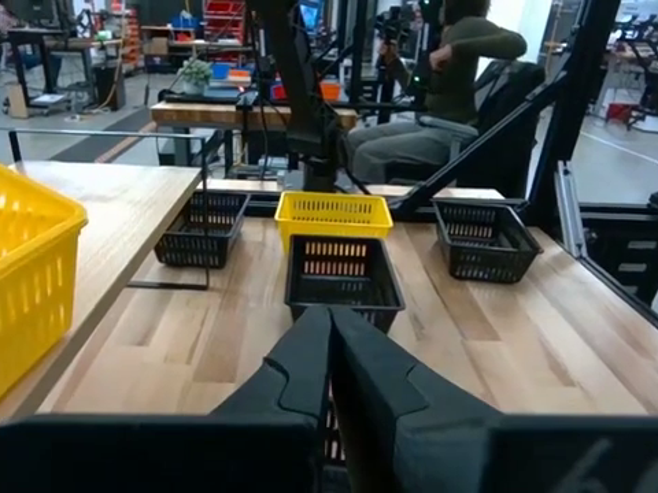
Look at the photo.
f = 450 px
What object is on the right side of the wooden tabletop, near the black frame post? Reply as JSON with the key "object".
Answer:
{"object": "black plastic basket"}
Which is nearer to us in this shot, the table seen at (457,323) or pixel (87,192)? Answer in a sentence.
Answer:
Looking at the table seen at (457,323) and pixel (87,192), what sits nearer the lens is pixel (87,192).
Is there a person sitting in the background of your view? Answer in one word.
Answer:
Yes
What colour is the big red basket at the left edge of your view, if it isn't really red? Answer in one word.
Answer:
Yellow
